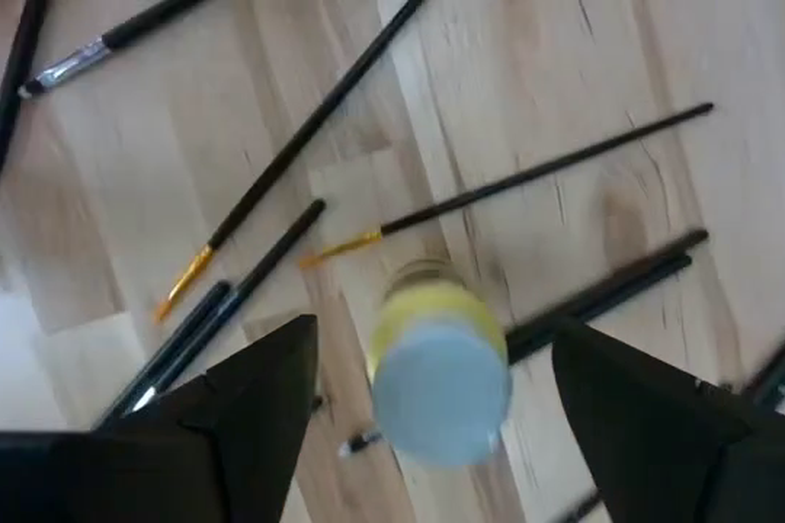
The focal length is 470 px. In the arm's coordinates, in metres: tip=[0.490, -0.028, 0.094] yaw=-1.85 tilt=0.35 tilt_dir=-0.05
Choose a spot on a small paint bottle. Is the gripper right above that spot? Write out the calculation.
Small paint bottle: at (439, 353)
Going straight down, the gripper lands at: (439, 347)
Offset right in the image: about 0.000 m
Offset up in the image: about 0.003 m
Image right, in the arm's axes = (cos(yaw), sin(yaw)) = (cos(-1.85), sin(-1.85)) = (-0.276, -0.961)
Image up, in the arm's axes = (-sin(yaw), cos(yaw)) = (0.961, -0.276)
Move = offset right * image right + offset up * image up = 0.000 * (-0.276, -0.961) + 0.003 * (0.961, -0.276) = (0.003, -0.001) m
Goal = tip + move = (0.490, -0.028) + (0.003, -0.001) = (0.493, -0.029) m
Distance to move = sqrt(0.003^2 + (-0.001)^2) = 0.003 m
Lined up (within 0.02 m)? 0.003 < 0.02, so yes
